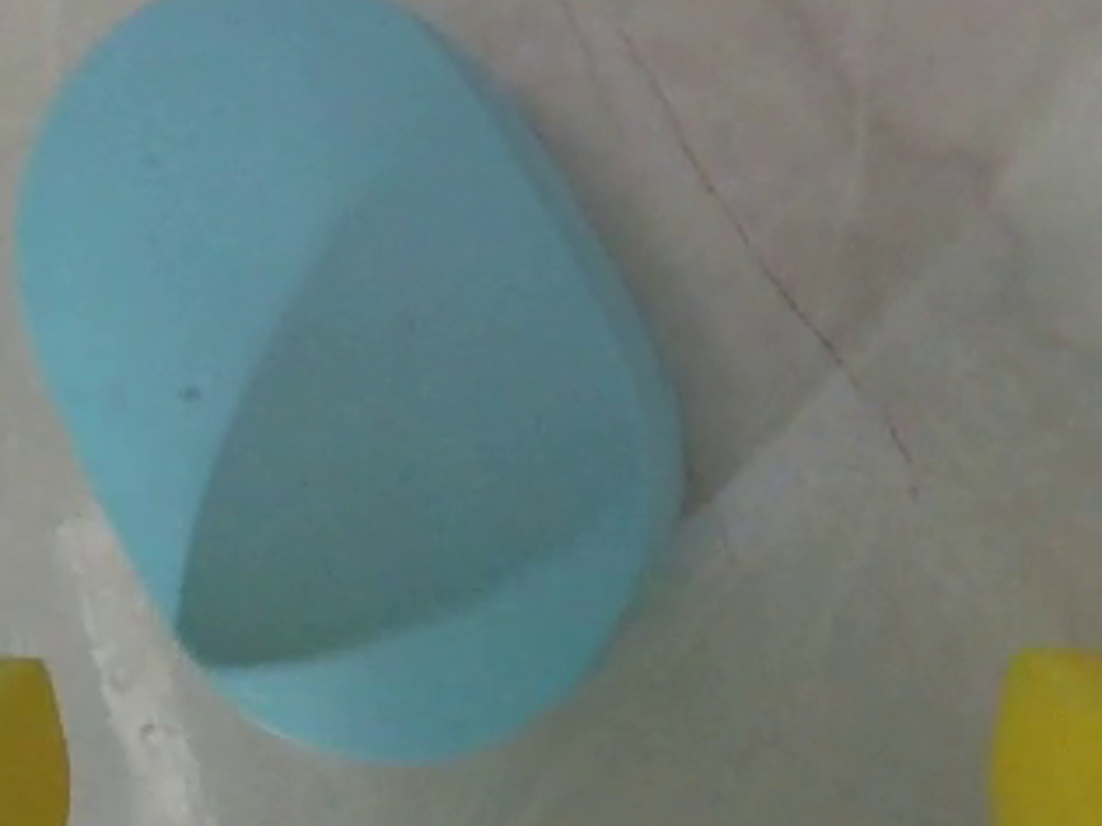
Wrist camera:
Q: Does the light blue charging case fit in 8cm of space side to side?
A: Yep.
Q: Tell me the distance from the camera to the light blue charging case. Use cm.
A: In camera coordinates, the light blue charging case has a depth of 9.5cm.
